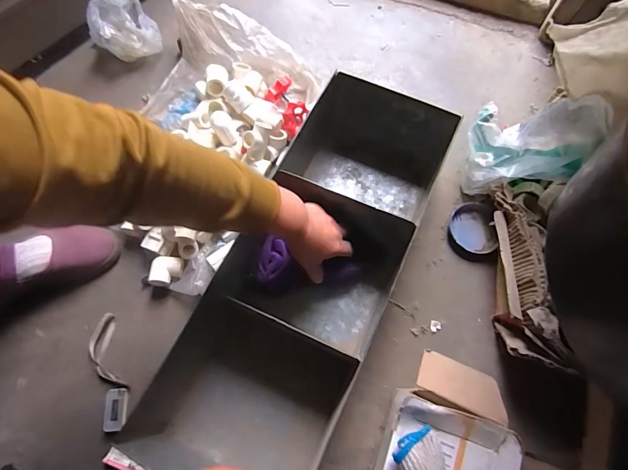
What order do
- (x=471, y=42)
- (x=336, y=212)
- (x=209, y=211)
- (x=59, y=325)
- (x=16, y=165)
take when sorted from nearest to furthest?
(x=16, y=165) < (x=209, y=211) < (x=336, y=212) < (x=59, y=325) < (x=471, y=42)

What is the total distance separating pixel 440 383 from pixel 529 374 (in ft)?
0.54

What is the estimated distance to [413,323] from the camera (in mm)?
534

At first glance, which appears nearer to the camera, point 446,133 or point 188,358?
point 188,358

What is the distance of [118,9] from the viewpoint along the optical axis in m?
0.68

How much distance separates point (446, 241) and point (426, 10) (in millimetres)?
516

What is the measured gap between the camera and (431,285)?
0.56m

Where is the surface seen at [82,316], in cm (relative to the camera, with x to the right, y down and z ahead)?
(-34.2, 12.0, 53.9)

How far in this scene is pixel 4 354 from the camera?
532mm

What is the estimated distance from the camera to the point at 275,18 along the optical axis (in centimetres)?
77.5

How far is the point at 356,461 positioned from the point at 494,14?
856mm

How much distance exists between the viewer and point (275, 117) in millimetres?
601

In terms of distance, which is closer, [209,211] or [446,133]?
[209,211]

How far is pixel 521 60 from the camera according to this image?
2.296ft

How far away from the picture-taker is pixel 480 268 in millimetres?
558

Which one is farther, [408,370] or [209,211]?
[408,370]

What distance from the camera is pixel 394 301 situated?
1.798ft

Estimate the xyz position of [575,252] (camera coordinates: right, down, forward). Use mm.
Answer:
(251, 17, 349)

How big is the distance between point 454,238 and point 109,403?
553 mm

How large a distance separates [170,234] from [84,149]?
0.32 metres

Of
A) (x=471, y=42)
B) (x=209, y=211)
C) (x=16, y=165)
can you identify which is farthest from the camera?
(x=471, y=42)

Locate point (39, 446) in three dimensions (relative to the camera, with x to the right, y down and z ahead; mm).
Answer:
(-360, 277, 477)

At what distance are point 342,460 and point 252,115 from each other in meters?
0.53
